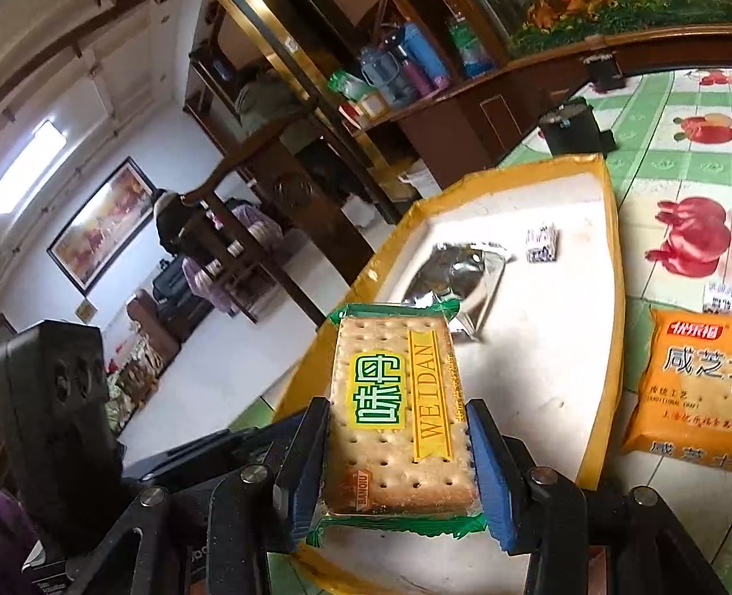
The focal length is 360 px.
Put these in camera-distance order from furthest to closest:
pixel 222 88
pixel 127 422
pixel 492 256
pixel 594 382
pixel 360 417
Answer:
pixel 127 422 → pixel 222 88 → pixel 492 256 → pixel 594 382 → pixel 360 417

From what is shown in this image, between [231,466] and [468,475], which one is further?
[231,466]

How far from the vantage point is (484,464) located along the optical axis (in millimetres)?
86

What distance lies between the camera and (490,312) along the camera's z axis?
22.7 cm

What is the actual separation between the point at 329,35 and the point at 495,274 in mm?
2204

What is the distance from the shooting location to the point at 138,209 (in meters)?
4.04

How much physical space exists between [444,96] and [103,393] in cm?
150.1

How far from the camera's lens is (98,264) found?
12.629 ft

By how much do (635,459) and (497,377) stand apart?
0.306 ft

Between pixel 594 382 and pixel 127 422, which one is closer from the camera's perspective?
pixel 594 382

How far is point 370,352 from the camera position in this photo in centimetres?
13.6

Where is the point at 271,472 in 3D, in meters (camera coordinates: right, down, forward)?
(-0.024, 0.043, 0.079)

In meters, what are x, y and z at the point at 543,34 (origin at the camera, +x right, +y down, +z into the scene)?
(0.621, -0.986, 0.917)

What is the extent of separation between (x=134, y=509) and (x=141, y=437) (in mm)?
3880

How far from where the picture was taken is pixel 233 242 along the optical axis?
2.87 meters

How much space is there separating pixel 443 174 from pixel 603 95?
133.7 centimetres

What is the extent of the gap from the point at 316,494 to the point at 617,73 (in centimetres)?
62.3

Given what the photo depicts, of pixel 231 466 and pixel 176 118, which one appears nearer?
pixel 231 466

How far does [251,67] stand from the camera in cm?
315.0

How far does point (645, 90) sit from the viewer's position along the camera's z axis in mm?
320

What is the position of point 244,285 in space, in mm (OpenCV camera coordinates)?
(-1081, -113, 3032)

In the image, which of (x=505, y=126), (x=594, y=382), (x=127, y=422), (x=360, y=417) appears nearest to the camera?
(x=360, y=417)

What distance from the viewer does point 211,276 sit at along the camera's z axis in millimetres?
2681
